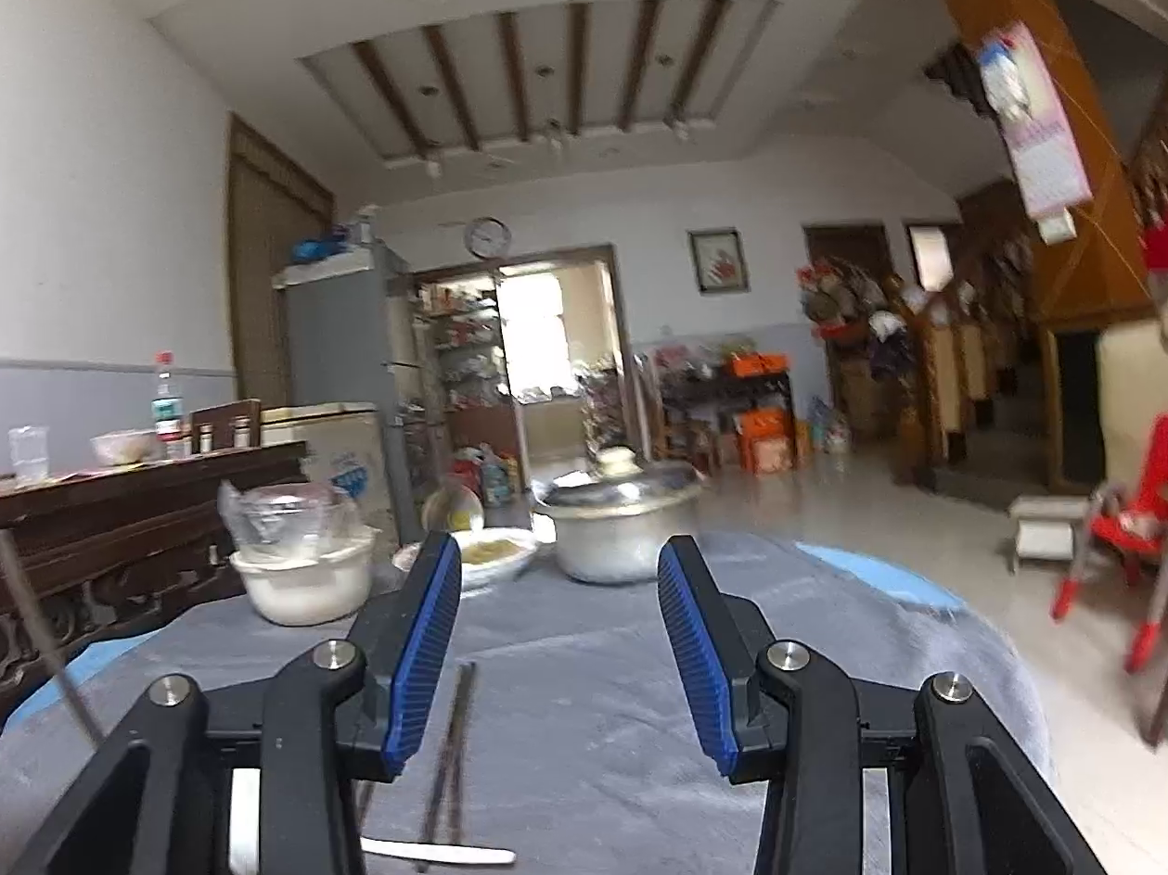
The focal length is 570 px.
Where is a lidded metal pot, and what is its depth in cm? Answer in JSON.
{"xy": [618, 530], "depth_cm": 61.1}
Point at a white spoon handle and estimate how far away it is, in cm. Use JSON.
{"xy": [441, 851], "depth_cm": 22.6}
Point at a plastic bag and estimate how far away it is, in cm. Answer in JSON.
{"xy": [278, 519], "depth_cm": 58.3}
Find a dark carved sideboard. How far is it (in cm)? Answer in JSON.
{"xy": [81, 539], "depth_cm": 47.1}
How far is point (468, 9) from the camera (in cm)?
234.6
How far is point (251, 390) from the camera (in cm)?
269.2
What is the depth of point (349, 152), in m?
3.723
